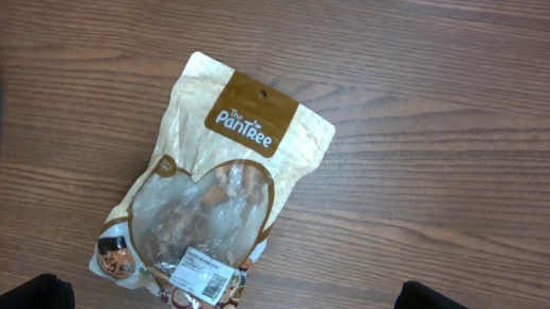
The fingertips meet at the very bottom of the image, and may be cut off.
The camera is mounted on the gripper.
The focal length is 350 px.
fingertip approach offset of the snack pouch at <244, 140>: 22 cm
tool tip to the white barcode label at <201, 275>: 22 cm
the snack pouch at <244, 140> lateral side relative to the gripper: right
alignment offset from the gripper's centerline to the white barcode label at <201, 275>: 3 cm to the left / 14 cm down
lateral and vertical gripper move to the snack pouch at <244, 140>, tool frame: 1 cm to the right / 4 cm down
